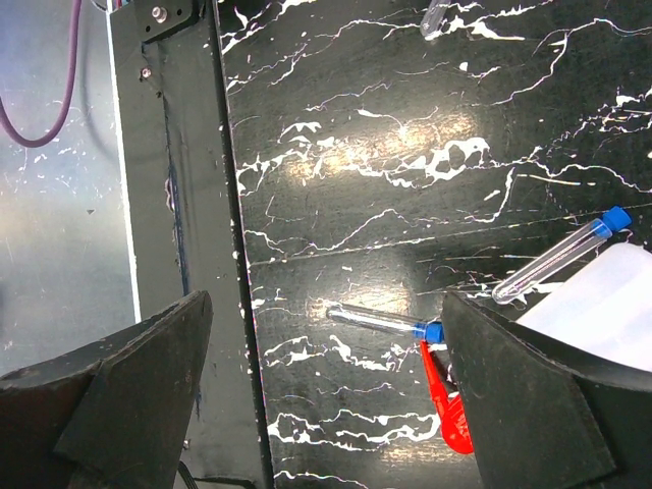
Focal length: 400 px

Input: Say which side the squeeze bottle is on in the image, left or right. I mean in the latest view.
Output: Right
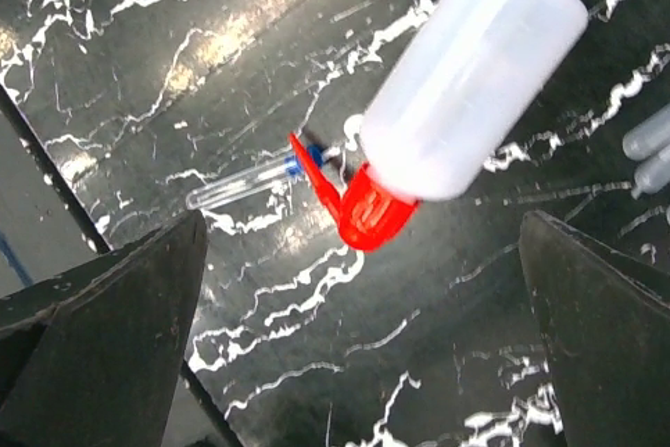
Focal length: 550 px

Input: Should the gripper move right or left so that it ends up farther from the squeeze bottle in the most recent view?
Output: Left
